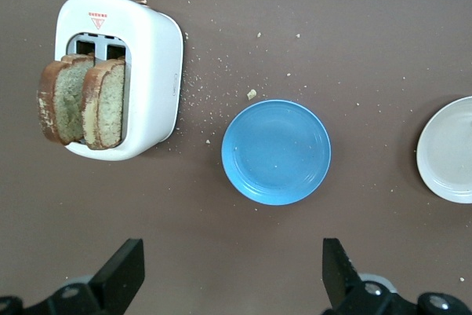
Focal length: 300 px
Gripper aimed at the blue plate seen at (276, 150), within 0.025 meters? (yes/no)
no
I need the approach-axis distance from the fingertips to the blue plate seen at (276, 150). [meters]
0.406 meters
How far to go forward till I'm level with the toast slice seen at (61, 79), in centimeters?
19.0 centimeters
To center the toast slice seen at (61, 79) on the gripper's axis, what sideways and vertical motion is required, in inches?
8.3 inches to the left; 4.1 inches up
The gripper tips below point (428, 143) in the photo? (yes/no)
yes
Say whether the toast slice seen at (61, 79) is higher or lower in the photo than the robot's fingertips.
higher
